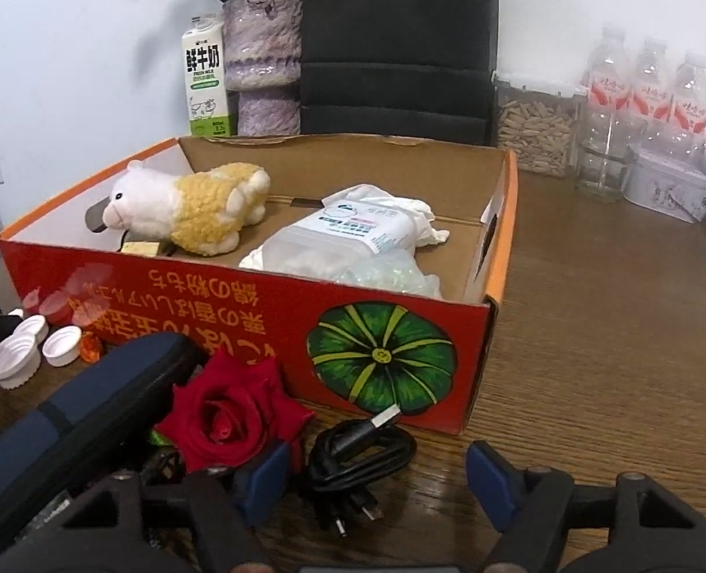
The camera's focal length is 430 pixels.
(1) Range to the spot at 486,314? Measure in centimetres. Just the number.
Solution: 13.7
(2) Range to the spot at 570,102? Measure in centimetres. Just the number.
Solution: 44.3
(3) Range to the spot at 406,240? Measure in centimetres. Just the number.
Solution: 26.3
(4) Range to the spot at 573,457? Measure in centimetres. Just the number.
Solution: 16.2
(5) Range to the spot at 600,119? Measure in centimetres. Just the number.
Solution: 43.9
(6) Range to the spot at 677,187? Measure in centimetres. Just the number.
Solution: 40.4
